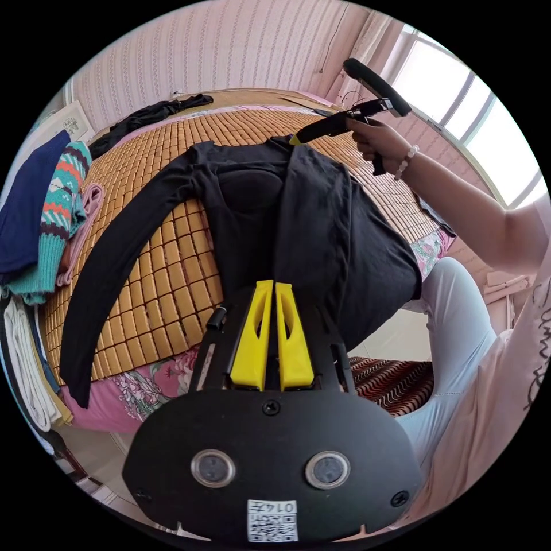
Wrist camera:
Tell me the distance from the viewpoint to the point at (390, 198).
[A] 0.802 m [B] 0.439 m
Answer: [B]
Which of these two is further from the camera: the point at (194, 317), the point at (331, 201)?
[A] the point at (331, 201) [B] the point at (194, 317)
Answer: [A]
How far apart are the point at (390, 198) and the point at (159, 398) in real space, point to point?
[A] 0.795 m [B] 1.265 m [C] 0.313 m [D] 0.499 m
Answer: [A]
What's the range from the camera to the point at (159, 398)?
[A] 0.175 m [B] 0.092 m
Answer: [A]
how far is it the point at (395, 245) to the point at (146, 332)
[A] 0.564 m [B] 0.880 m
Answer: [A]
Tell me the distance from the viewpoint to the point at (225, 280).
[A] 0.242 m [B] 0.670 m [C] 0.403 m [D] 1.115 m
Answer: [A]
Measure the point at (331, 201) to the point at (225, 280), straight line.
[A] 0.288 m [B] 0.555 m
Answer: [A]
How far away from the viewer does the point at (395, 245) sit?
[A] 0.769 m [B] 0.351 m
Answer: [B]
